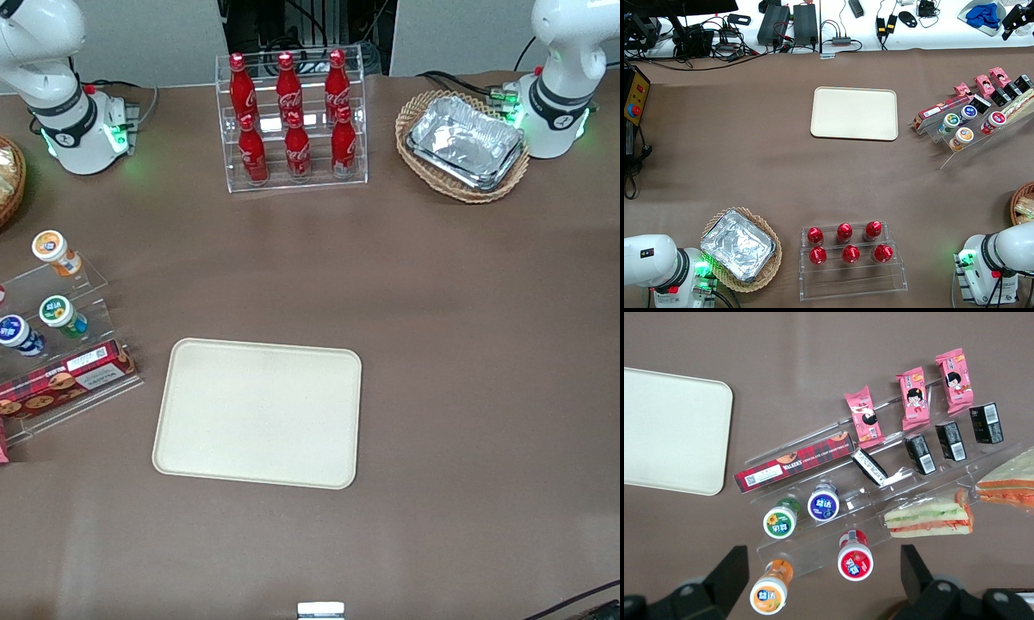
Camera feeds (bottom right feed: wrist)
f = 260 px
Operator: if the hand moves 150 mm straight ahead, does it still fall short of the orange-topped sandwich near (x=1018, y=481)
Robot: yes
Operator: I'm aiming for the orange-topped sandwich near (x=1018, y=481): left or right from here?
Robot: Confirmed: right.
